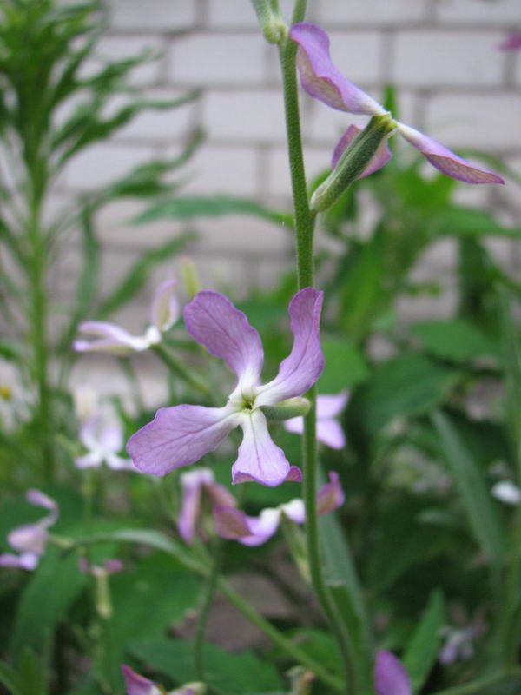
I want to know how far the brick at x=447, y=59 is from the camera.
Roughly 235 cm.
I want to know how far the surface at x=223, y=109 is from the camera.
Roughly 248 cm.
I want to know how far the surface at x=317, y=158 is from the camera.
Roughly 246 cm.
